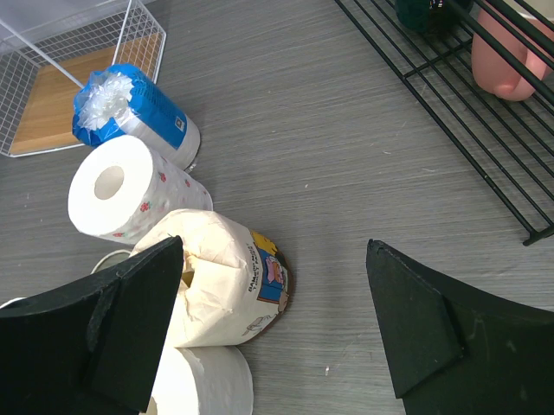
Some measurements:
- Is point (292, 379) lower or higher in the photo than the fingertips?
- Lower.
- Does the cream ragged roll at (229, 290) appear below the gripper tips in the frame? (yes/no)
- Yes.
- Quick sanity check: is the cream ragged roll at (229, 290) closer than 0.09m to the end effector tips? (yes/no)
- No.
